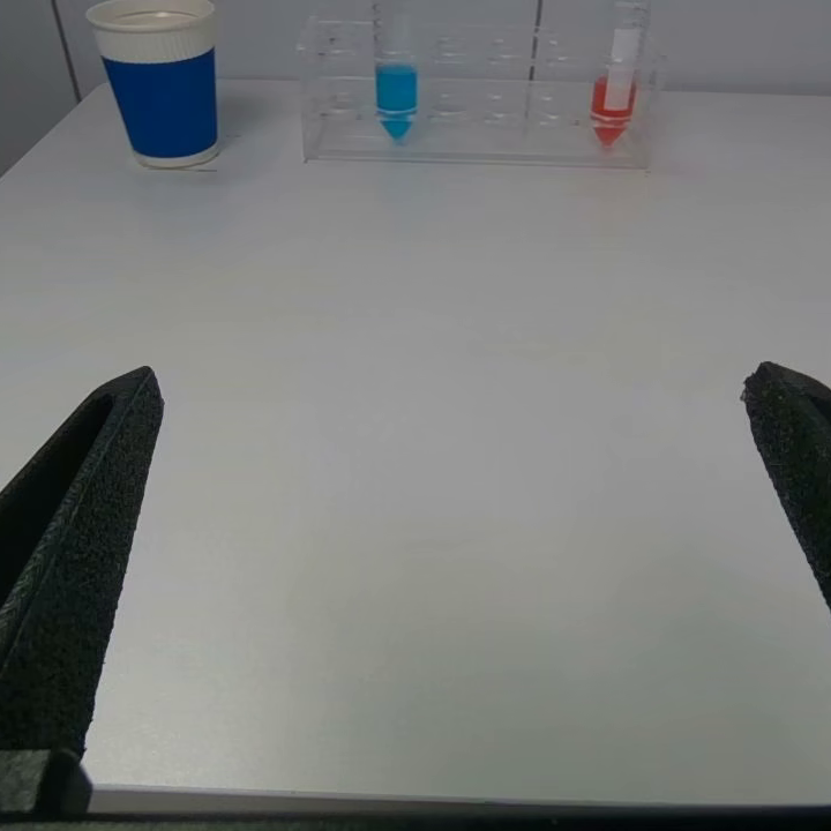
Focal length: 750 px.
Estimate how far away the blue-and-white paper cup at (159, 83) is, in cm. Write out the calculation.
True size ~ 6.4 cm
Opposite edges: (111, 84), (215, 82)
Apparent size = sqrt((215 - 111)**2 + (84 - 82)**2) = 104 px
Distance from the camera = focal length * true size / apparent size = 750 * 6.4 / 104 = 46.2 cm
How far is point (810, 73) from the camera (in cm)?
64.1
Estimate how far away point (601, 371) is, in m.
0.345
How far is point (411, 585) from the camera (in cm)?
25.5
